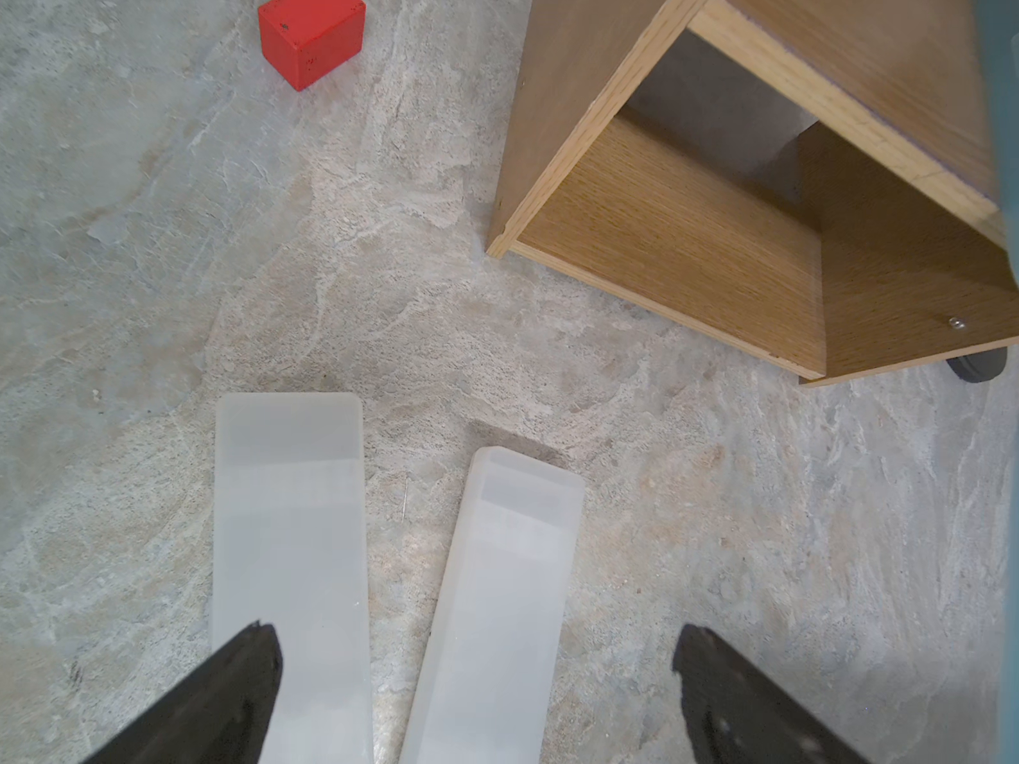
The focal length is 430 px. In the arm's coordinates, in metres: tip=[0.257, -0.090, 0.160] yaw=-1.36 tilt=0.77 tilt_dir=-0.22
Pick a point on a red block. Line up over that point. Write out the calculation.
Red block: pixel (310, 24)
Going straight down, the gripper lands at: (375, 557)
Error right in the image ≈ -0.053 m
Error up in the image ≈ 0.273 m
Image right, in the arm's axes = (cos(yaw), sin(yaw)) = (cos(-1.36), sin(-1.36)) = (0.209, -0.978)
Image up, in the arm's axes = (-sin(yaw), cos(yaw)) = (0.978, 0.209)
Move = error right × image right + error up × image up = -0.053 × (0.209, -0.978) + 0.273 × (0.978, 0.209) = (0.256, 0.109) m
New position = tip + move = (0.257, -0.090) + (0.256, 0.109) = (0.513, 0.019) m
Distance to move = √(0.256² + 0.109²) = 0.278 m
Already lined up (within 0.02 m)? 0.278 ≥ 0.02, so no
